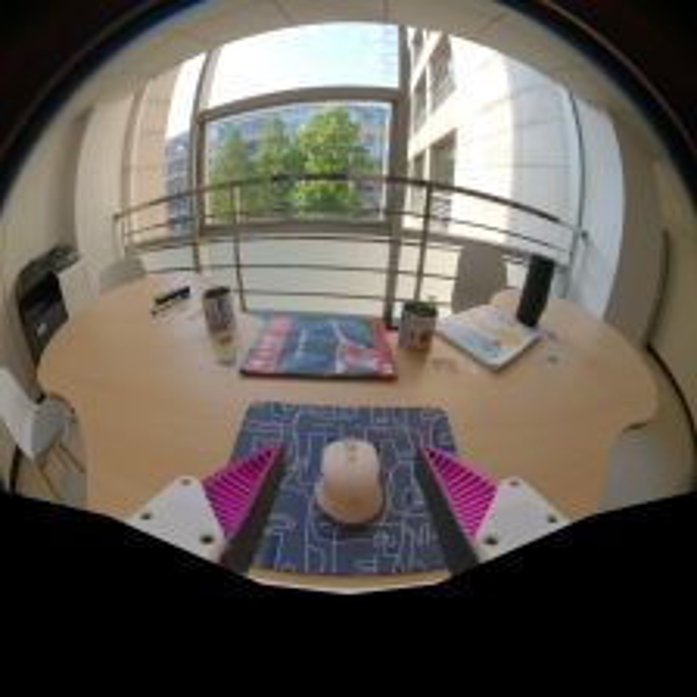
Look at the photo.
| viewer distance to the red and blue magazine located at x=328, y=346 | 21.2 inches |
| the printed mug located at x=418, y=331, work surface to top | 3.3 inches |
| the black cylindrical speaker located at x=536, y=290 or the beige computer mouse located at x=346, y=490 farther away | the black cylindrical speaker |
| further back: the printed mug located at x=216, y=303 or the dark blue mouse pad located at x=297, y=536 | the printed mug |
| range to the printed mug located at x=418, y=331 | 20.1 inches |
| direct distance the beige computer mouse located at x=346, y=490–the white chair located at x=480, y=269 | 55.6 inches |
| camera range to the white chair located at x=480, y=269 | 52.1 inches |
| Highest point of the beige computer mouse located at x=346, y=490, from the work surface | 1.7 inches |
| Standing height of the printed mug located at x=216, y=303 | 3.2 inches |
